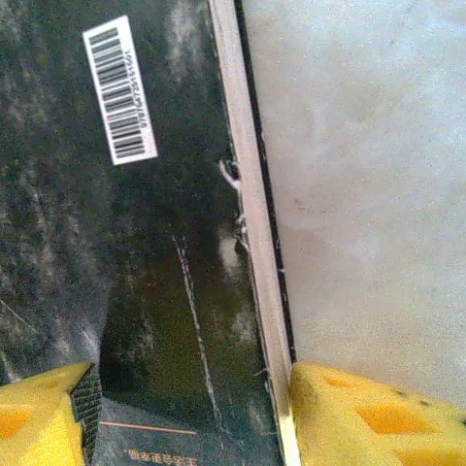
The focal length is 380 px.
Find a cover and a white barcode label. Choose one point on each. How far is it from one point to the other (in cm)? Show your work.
Cover: at (162, 243), depth ≈ 8.9 cm
White barcode label: at (119, 92), depth ≈ 8.6 cm
Difference in the image plane ≈ 3.5 cm
Depth difference = 8.9 − 8.6 = 0.3 cm
Total distance = √(difference in the image plane² + depth difference²) = √(3.5² + 0.3²) = 3.5 cm
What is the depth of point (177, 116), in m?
0.083
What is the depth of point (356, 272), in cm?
8.2
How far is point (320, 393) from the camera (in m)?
0.073
